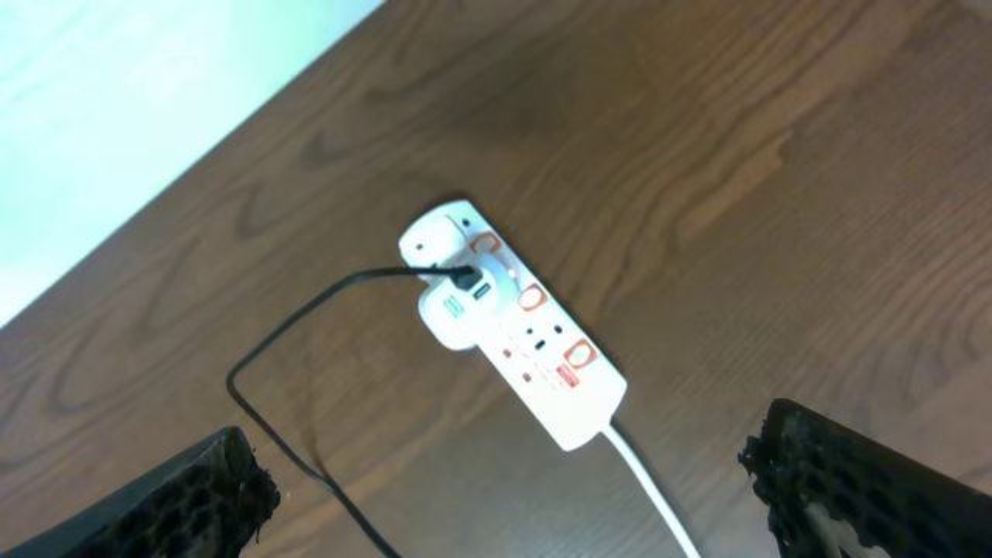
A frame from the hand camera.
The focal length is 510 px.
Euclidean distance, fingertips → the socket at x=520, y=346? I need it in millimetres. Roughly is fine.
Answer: 279 mm.
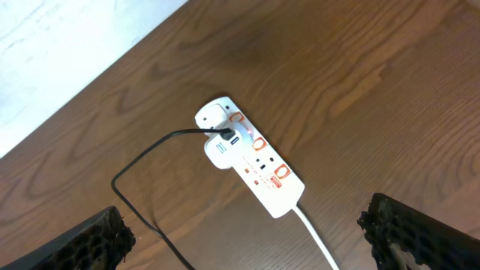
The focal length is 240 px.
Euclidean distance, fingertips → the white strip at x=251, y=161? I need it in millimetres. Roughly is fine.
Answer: 280 mm.
